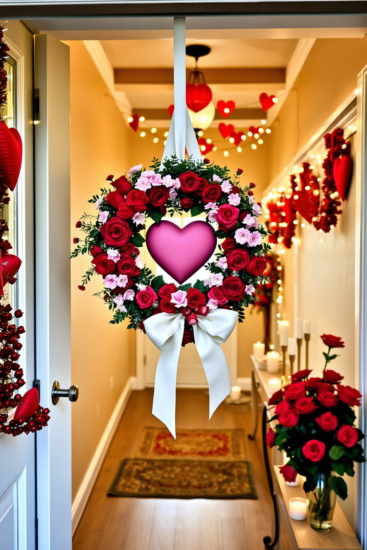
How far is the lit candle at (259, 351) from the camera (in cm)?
364.8
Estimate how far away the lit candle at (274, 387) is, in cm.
276.0
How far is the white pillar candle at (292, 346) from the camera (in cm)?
258.6
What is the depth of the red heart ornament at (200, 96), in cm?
293.6
